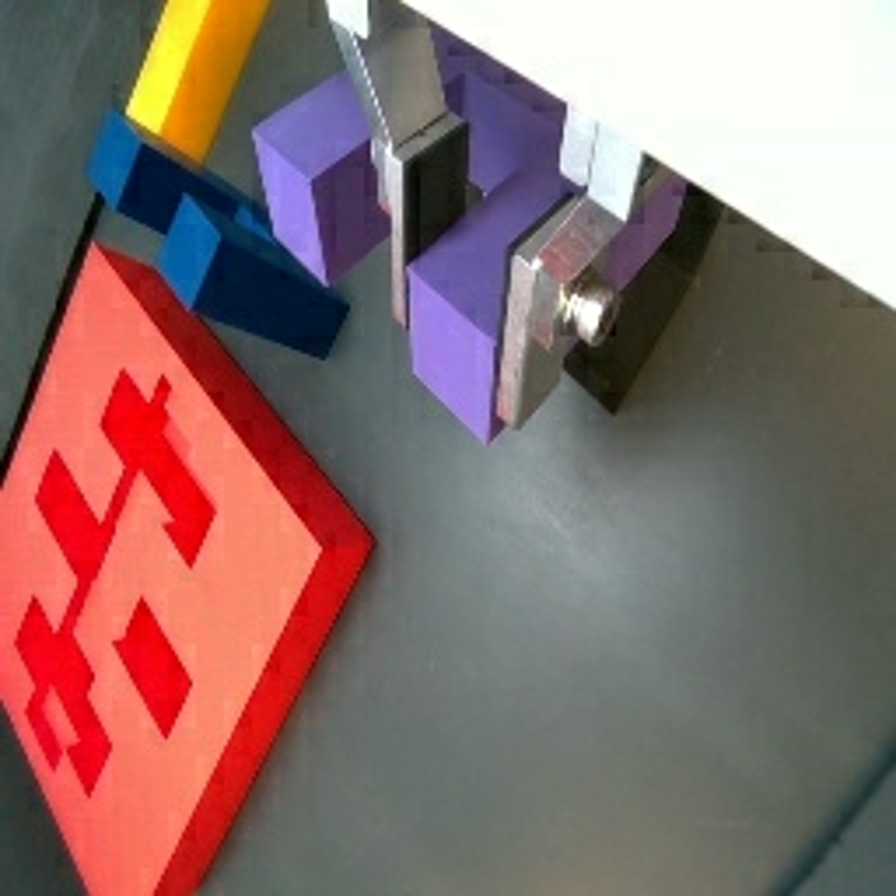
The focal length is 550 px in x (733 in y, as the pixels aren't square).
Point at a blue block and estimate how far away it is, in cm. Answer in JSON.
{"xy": [218, 267], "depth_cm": 24.5}
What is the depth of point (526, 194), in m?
0.160
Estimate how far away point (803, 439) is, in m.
0.230
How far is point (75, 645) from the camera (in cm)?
36.3
